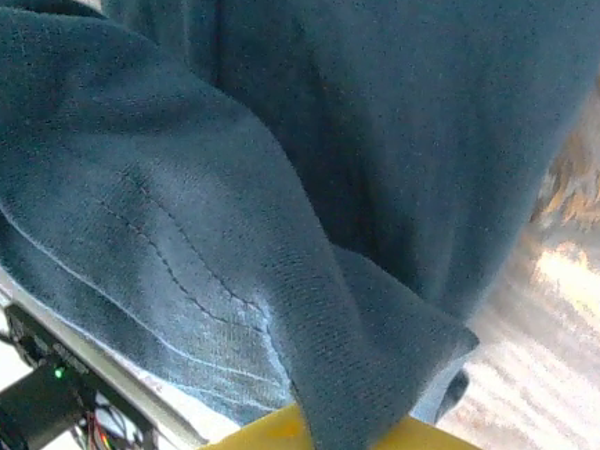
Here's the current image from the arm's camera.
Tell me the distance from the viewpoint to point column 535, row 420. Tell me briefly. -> Close to 7.8 inches.
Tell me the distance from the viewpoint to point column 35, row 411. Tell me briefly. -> Close to 17.9 inches.
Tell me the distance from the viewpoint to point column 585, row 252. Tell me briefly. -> Close to 6.3 inches.
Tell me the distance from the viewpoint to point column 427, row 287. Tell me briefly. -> Close to 7.4 inches.
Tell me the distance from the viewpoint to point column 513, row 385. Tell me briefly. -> Close to 7.8 inches.
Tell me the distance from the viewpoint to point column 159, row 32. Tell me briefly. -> Close to 8.7 inches.
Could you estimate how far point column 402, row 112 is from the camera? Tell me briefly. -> About 6.7 inches.
